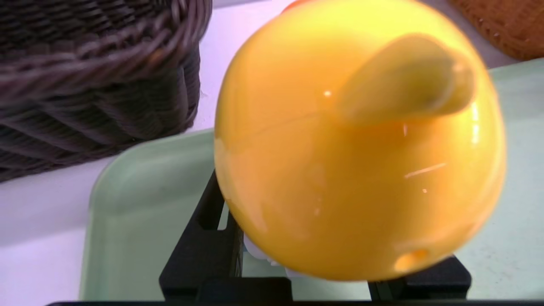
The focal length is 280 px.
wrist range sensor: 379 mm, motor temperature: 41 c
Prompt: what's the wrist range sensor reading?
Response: the wrist range sensor reads 379 mm.

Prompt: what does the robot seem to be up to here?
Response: it seems to be picking up or moving a shiny yellow object over a tray.

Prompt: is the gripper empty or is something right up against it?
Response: something is right up against it

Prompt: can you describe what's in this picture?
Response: a shiny, rounded yellow object is close to the camera by a black gripper, over a pale green tray, with a dark woven basket on the left and a brown one at the top right.

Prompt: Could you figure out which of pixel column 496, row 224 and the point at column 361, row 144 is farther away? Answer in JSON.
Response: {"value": "pixel column 496, row 224"}

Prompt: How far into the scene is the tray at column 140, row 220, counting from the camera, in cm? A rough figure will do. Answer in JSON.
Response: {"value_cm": 17}

